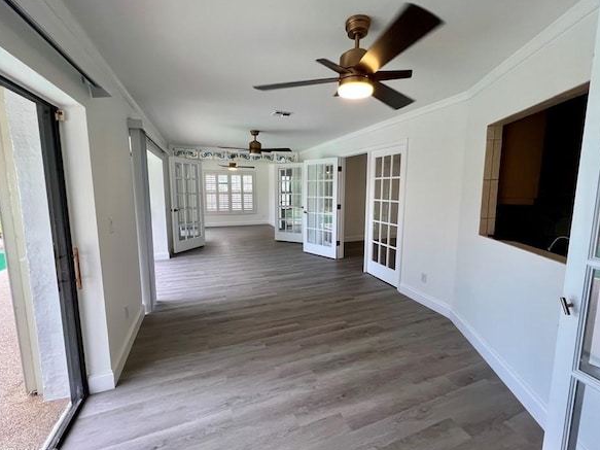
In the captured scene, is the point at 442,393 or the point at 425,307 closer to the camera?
the point at 442,393

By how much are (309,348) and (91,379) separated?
63.5 inches

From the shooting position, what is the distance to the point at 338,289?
384cm

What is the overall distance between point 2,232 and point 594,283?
286cm

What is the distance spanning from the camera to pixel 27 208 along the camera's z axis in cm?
163

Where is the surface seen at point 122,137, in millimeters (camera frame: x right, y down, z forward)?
(-1608, -801, 2549)

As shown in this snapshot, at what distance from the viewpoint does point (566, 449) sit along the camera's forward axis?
1.12m

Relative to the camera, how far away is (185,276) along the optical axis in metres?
4.43

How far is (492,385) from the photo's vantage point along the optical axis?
1973 millimetres

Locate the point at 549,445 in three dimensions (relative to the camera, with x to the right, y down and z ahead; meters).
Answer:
(1.11, 0.98, 1.18)

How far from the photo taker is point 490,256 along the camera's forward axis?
2248 mm

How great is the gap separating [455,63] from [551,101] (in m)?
0.71

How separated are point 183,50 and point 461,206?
9.24 ft

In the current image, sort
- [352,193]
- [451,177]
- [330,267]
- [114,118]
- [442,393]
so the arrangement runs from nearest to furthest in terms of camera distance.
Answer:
1. [442,393]
2. [114,118]
3. [451,177]
4. [330,267]
5. [352,193]

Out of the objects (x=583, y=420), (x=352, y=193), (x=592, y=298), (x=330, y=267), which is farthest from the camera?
(x=352, y=193)

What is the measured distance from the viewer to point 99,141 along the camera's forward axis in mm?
1965

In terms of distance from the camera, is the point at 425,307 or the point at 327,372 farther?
the point at 425,307

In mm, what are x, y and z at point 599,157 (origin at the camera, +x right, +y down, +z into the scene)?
(1117, -253, 971)

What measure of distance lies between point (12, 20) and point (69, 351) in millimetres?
1824

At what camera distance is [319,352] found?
2.41 metres

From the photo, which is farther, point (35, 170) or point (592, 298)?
point (35, 170)

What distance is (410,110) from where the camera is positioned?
331 centimetres

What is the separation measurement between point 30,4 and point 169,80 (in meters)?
1.44
